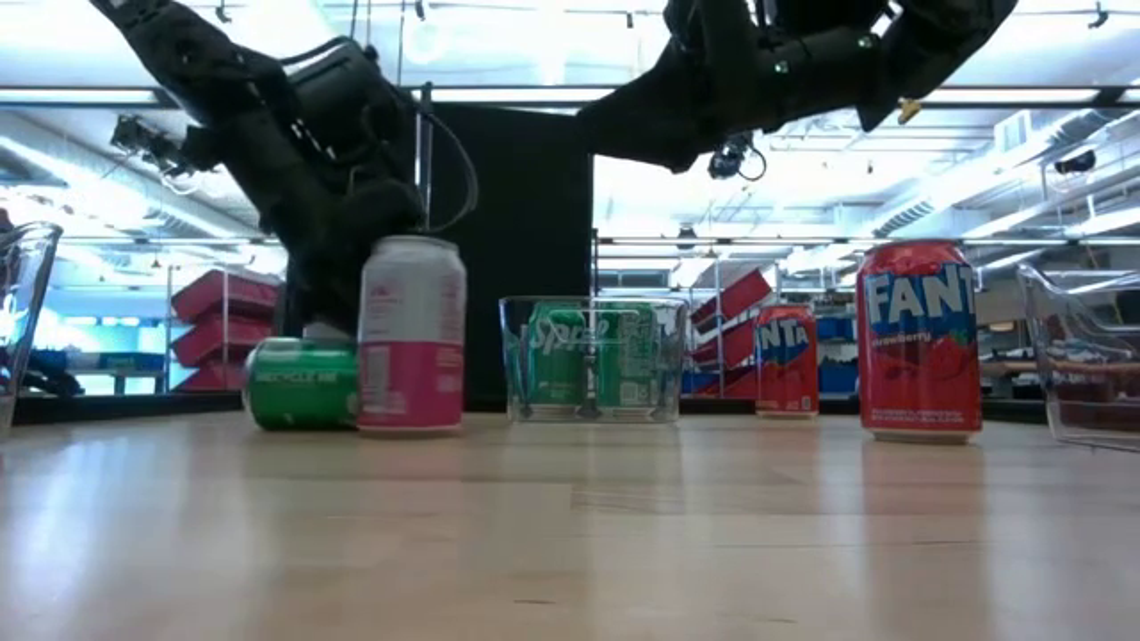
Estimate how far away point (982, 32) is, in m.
0.371
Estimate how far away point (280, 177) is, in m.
0.412
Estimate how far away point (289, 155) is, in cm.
41.7
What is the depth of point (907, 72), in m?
0.400
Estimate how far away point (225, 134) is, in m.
0.410
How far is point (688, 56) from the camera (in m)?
0.352
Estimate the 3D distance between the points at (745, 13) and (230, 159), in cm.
35.6
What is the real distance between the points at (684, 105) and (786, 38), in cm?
9.8
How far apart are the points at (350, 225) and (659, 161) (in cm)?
23.2
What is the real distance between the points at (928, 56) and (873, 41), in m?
0.036
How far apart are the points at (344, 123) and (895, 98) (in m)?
0.386
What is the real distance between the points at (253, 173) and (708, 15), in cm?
32.0
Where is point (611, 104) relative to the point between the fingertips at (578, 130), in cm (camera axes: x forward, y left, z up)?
-3.2, -2.2, 0.7
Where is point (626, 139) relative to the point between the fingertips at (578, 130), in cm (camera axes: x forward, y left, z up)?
2.5, -3.6, 0.1
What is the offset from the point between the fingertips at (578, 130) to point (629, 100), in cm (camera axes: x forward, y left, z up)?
-3.5, -3.3, 0.8
